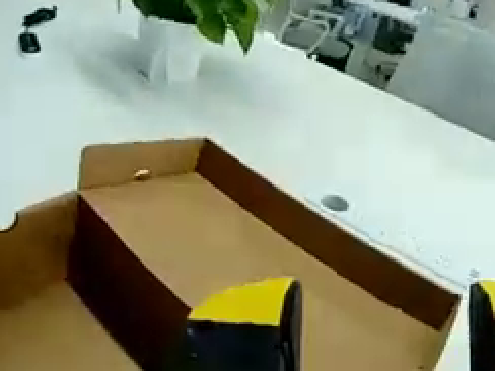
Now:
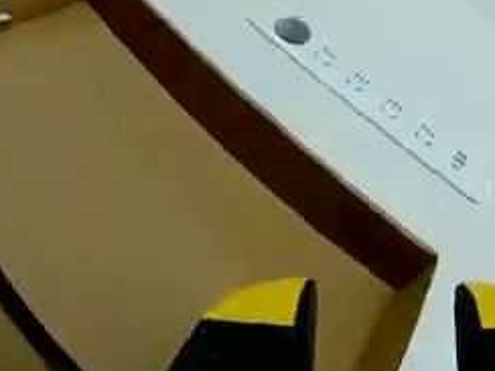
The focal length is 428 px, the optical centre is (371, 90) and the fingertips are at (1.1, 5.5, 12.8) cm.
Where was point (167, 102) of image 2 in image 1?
[270, 232]
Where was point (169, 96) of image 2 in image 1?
[270, 228]
